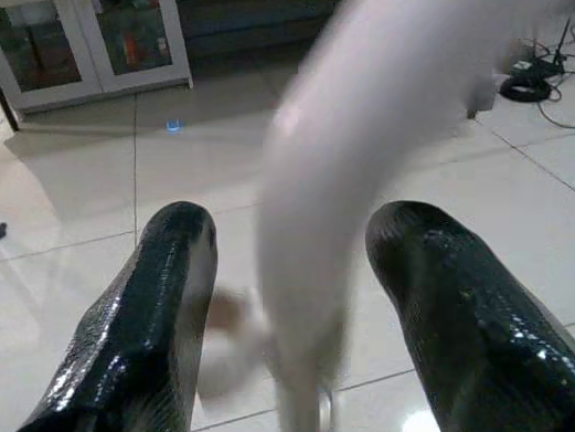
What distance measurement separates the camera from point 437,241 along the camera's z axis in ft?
0.254

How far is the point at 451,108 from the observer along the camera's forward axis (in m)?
0.074

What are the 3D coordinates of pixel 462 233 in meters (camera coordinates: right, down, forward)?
(0.032, 0.003, 0.085)

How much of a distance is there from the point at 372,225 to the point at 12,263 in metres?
1.161

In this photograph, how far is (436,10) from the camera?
0.230 ft

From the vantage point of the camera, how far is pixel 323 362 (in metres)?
0.110

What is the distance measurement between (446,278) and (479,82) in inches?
1.31

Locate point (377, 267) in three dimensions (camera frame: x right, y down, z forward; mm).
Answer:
(20, 11, 102)

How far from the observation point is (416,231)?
81mm

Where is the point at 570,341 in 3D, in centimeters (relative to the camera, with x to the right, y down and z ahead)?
(4.0, 1.8, 6.7)

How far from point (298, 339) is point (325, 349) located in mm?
11

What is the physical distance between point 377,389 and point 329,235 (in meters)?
0.748

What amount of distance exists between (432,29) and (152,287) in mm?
59

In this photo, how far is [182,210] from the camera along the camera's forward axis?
0.099m

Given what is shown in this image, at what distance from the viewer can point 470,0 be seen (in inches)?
2.68

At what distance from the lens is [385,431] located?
2.336ft

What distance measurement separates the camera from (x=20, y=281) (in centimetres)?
99.1
